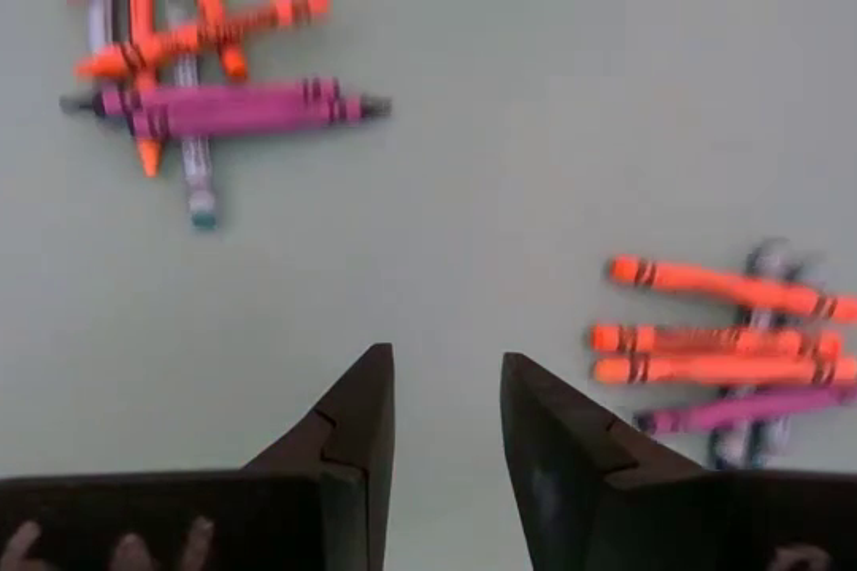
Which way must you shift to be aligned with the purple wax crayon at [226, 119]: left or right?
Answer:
Left, judging by the image.
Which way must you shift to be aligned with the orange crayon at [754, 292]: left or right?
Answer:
Right, judging by the image.
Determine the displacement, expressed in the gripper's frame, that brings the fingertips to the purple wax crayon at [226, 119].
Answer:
You'd move 7.0 centimetres to the left, 4.9 centimetres up and 8.6 centimetres forward.
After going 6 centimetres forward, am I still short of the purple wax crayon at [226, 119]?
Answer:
Yep.
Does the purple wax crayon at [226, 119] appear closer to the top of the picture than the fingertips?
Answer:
Yep.
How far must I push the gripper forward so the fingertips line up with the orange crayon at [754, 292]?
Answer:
6.8 centimetres in the pointing direction.
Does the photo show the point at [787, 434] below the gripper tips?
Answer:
Yep.
